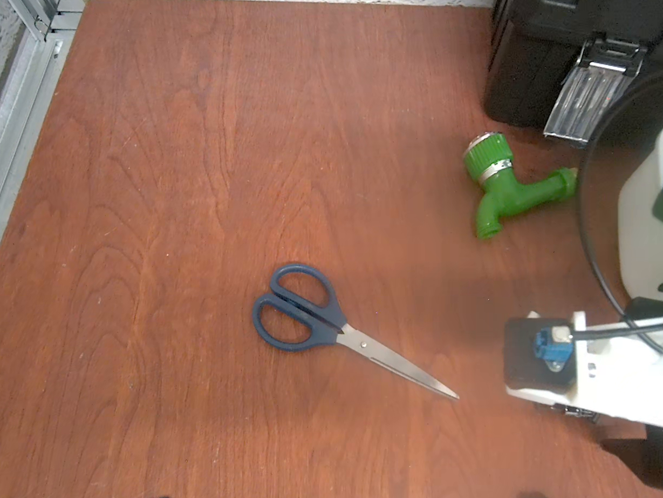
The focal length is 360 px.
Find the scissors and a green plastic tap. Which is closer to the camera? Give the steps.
Scissors: at (324, 320), depth ≈ 28.2 cm
Green plastic tap: at (511, 195), depth ≈ 31.2 cm
Compare the depths: 28.2 < 31.2
Answer: scissors
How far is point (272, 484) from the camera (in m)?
0.248
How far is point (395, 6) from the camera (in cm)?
43.0
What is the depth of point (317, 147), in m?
0.351
